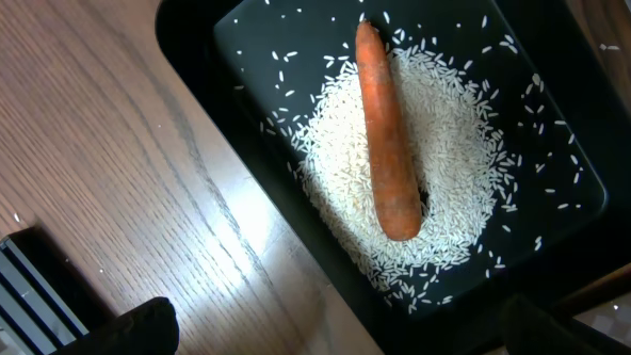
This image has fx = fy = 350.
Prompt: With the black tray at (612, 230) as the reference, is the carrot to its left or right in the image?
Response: Left.

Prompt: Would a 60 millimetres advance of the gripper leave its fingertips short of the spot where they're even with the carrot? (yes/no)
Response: Yes.

